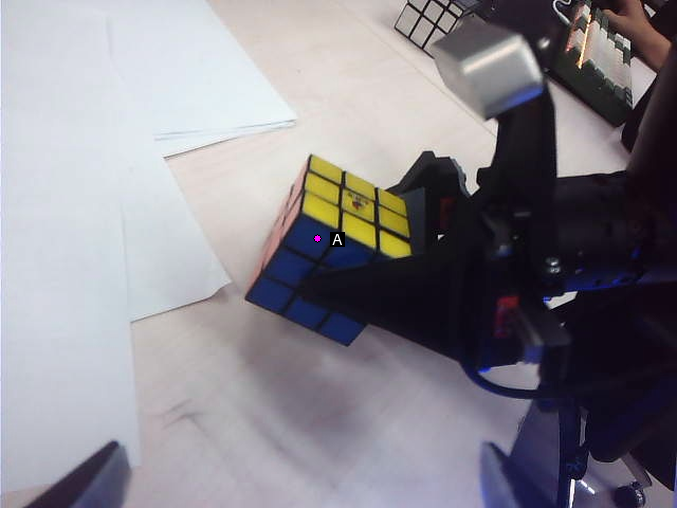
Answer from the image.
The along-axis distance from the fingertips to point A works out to 4.6 in.
